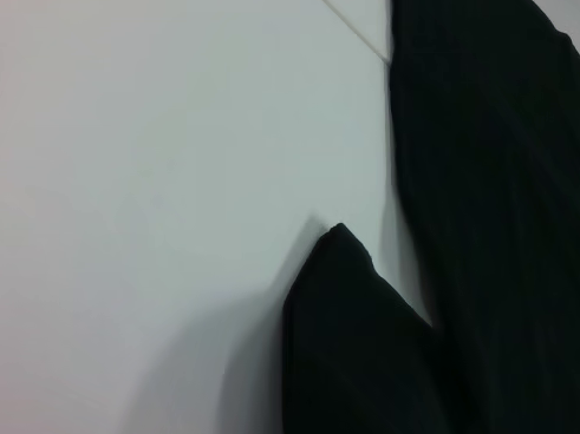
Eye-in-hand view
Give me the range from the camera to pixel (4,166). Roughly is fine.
Roughly 8 in
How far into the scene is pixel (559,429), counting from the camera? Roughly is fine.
Roughly 14 in
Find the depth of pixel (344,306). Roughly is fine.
Roughly 11 in
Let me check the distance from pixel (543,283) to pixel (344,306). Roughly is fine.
Roughly 7 in
